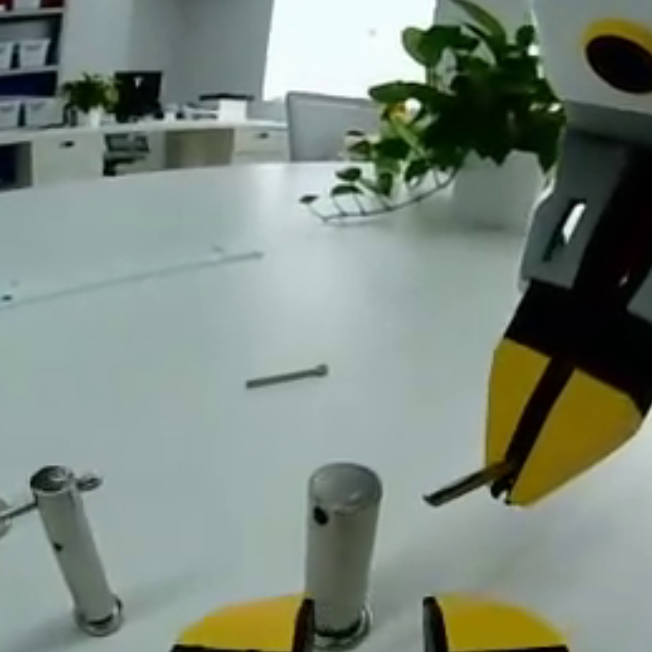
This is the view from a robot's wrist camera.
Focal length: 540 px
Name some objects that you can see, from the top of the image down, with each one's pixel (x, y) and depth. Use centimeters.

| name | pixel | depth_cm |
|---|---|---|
| white storage bin | [36, 51] | 366.6 |
| green potted plant | [91, 96] | 269.4 |
| silver metal cylinder | [56, 492] | 12.2 |
| silver metal cylinder | [343, 502] | 13.4 |

